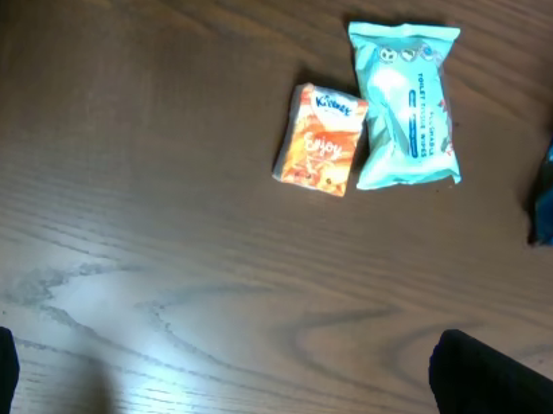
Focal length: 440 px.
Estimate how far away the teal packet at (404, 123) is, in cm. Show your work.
Physical size ≈ 11.8 cm
Opposite edges: (404, 24), (405, 182)
Apparent size = √((405 - 404)² + (182 - 24)²) = 158 px
Depth = focal length × physical size / apparent size = 440 × 11.8 / 158 = 32.9 cm
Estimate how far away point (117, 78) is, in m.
0.314
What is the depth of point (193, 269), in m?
0.341
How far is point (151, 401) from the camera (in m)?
0.349
